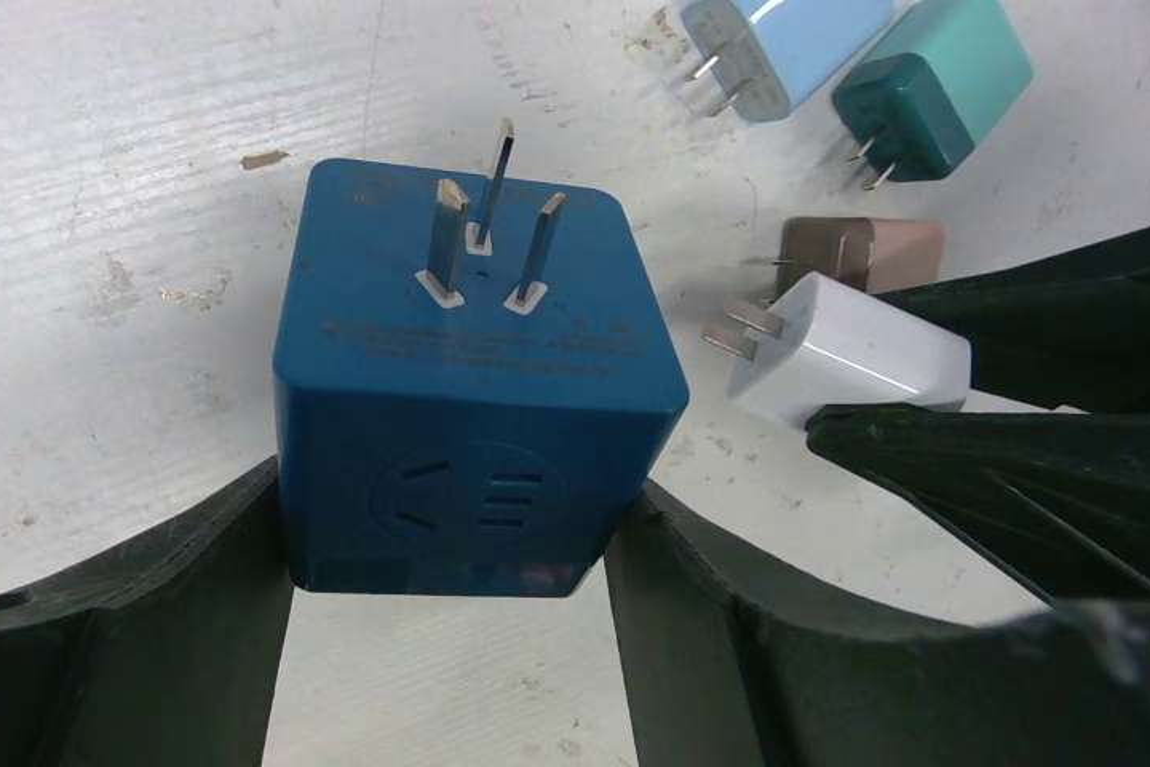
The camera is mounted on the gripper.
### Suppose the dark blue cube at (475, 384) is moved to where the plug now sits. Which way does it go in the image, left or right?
right

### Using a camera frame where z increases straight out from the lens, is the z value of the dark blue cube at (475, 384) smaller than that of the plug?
yes

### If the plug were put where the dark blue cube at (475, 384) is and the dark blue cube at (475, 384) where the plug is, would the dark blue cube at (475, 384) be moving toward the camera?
no

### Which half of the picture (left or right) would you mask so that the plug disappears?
right

